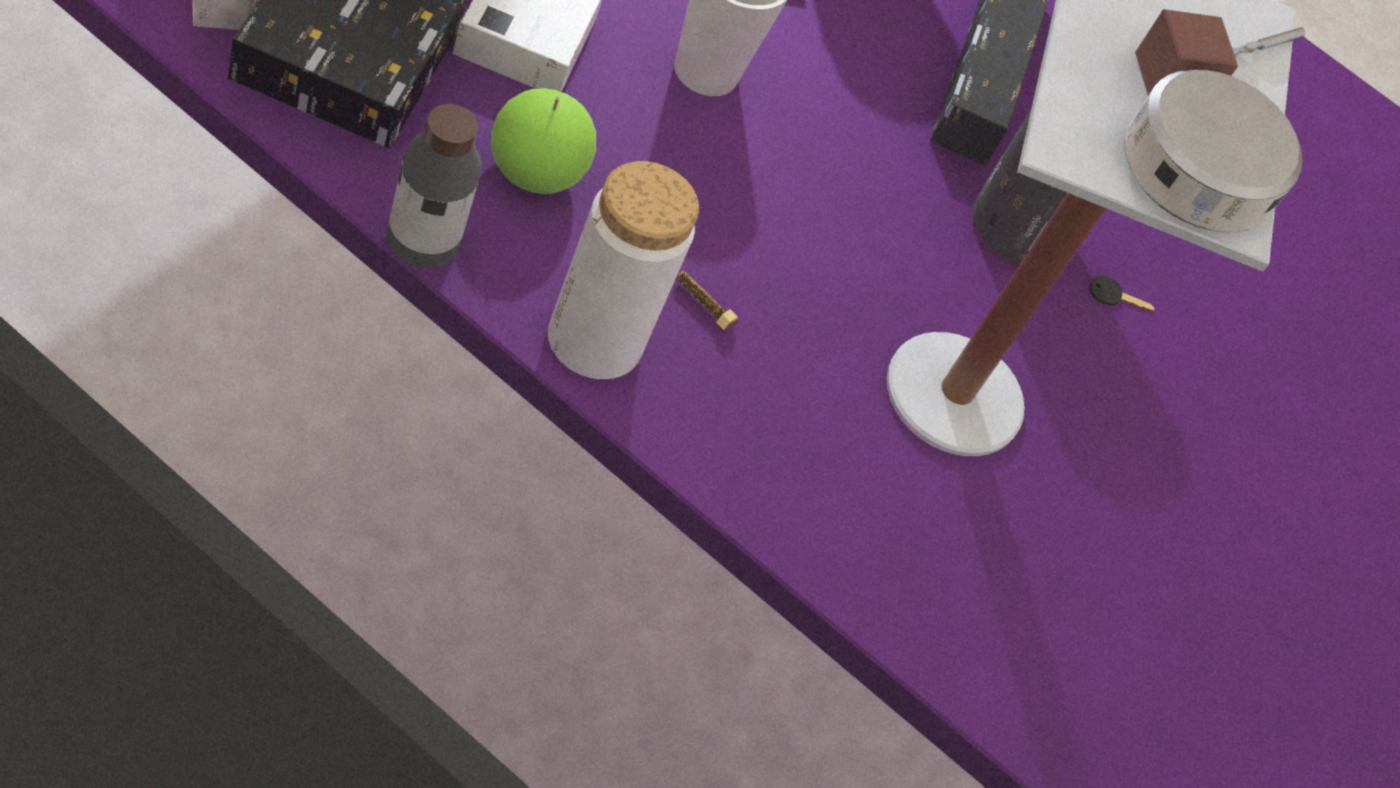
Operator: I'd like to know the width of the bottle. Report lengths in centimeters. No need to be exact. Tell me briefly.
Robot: 5 centimeters or so.
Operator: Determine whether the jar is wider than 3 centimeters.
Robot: yep
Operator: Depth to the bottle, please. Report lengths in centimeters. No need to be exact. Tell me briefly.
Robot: It's 117 centimeters away.
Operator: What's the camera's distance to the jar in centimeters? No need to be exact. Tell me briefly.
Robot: That's 112 centimeters.
